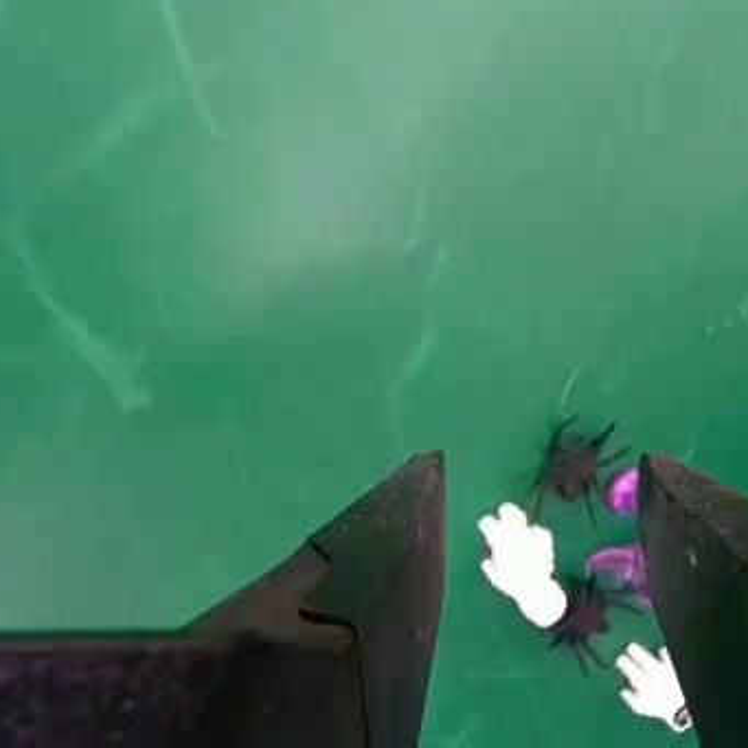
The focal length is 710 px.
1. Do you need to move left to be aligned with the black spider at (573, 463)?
No
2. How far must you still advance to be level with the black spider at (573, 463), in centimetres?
8.8
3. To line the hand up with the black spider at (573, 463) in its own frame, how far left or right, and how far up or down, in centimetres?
right: 1.7 / down: 4.4
